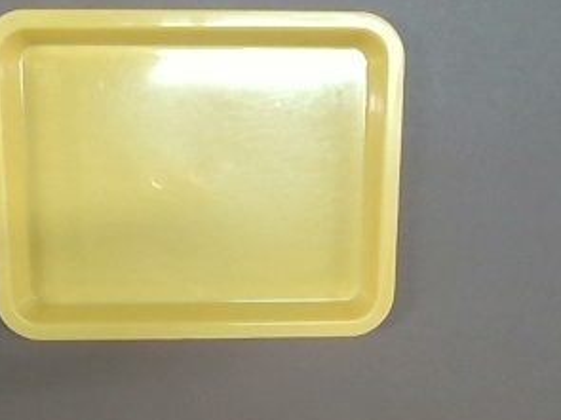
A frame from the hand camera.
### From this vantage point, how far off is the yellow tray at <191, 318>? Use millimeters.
Depth: 615 millimeters.

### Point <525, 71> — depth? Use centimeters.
64 centimeters, roughly.

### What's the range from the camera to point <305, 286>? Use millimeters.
Approximately 642 millimeters.

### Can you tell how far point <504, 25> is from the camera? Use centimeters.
It's 63 centimeters away.

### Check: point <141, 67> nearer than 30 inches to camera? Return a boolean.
true

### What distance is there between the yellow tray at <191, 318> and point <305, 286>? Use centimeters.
Somewhere around 10 centimeters.

